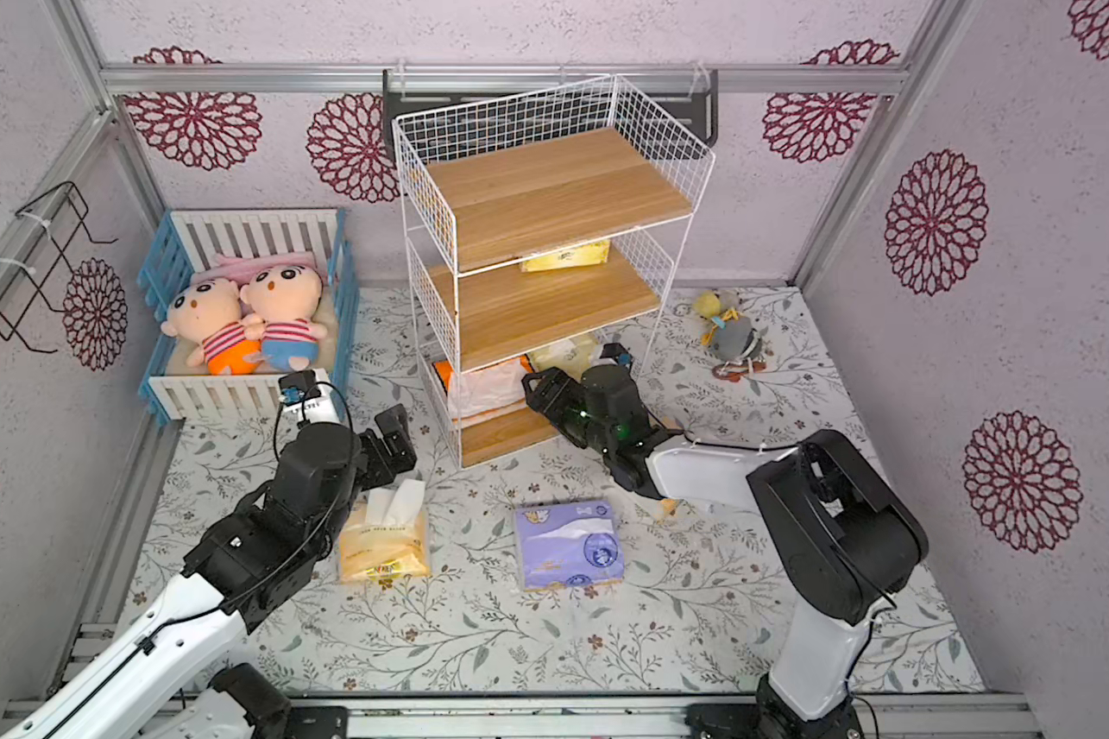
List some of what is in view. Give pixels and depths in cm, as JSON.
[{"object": "plush doll blue shorts", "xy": [286, 300], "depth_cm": 100.9}, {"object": "small grey yellow plush toy", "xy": [731, 337], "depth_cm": 108.6}, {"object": "plush doll orange shorts", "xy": [210, 315], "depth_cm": 102.0}]
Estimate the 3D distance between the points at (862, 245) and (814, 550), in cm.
80.0
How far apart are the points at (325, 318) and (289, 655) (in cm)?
49.6
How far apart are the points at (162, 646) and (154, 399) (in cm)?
61.2
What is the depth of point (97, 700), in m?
0.441
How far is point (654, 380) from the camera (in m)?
1.107
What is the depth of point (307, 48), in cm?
93.0
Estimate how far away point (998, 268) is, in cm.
82.6
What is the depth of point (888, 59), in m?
0.955
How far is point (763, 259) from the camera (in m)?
1.258
